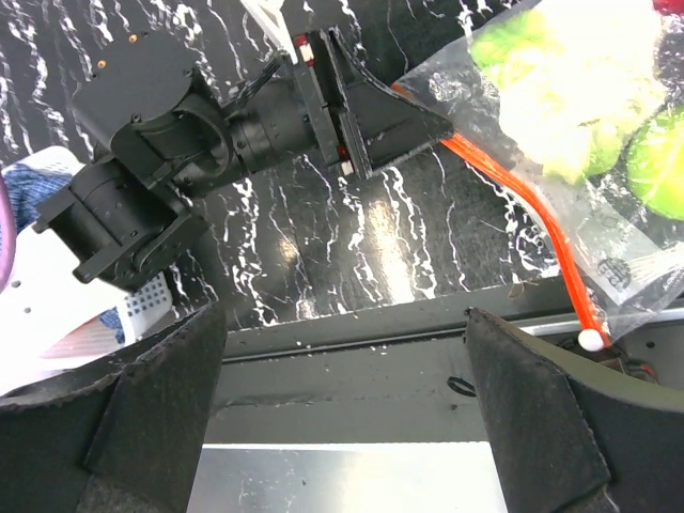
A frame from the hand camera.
The lime-green round fruit @ (656,150): left or right of the hand?
Answer: Right.
Would moving the gripper 20 cm in its pointing direction leave it still before the lime-green round fruit @ (656,150)?
Answer: No.
